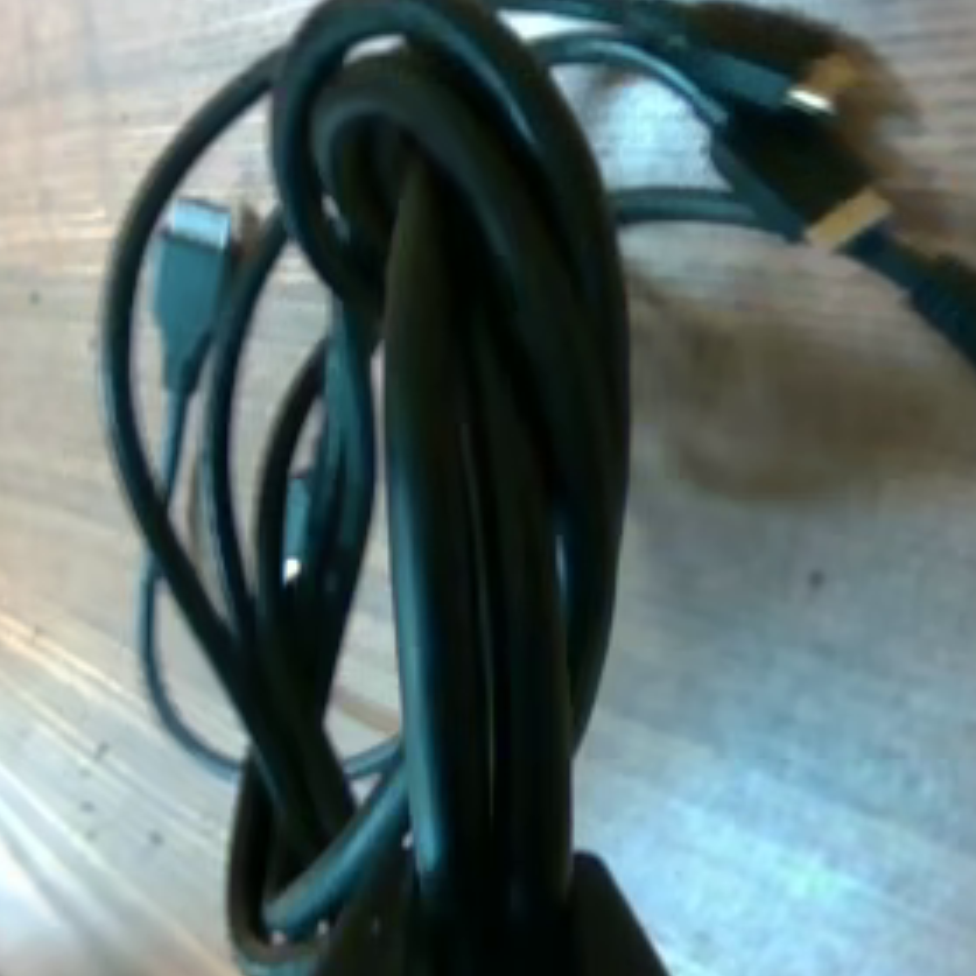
Edge to edge, the connector at 795,173 spans 1.6 centimeters.
